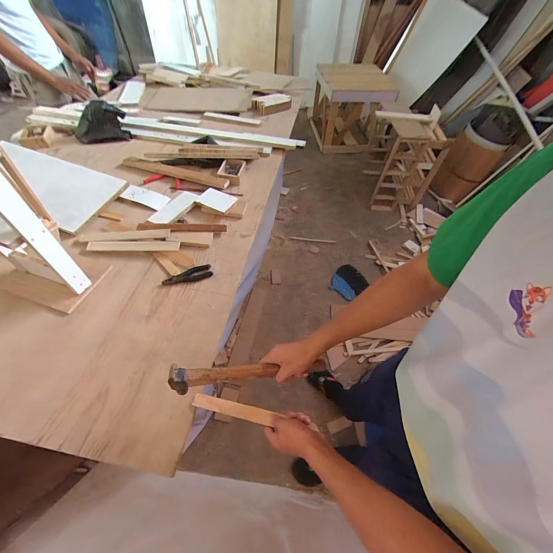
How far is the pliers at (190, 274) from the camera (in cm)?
76.5
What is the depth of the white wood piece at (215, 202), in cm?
94.8
